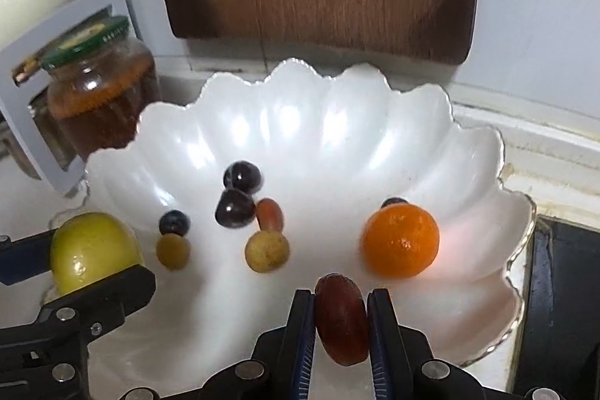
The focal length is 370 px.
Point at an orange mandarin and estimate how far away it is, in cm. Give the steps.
Position in the image: (401, 240)
Opposite edges: (381, 278), (417, 206)
Span in pixels = √((417 - 381)² + (278 - 206)²) = 80 px
Actual span ≈ 4.6 cm
Depth = focal length × actual span / span in pixels = 370 × 4.6 / 80 = 21.3 cm
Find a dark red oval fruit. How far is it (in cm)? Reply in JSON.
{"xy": [343, 318], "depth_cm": 11.5}
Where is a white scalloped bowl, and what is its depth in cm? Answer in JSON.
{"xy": [335, 124], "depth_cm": 29.6}
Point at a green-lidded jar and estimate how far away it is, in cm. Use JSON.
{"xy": [102, 88], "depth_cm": 22.6}
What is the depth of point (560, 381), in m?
0.164
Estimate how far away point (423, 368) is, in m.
0.077
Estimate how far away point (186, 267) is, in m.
0.230
